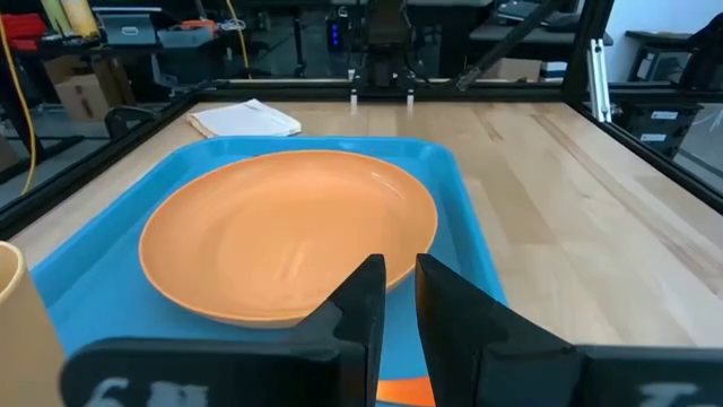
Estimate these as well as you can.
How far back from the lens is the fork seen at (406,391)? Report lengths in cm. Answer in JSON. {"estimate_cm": 22.1}
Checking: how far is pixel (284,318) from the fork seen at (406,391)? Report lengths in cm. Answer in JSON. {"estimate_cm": 8.8}
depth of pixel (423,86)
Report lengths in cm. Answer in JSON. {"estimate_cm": 72.5}
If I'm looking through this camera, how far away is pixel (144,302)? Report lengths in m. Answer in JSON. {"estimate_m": 0.282}
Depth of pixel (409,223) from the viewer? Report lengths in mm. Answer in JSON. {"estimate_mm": 345}
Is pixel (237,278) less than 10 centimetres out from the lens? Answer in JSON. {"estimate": false}
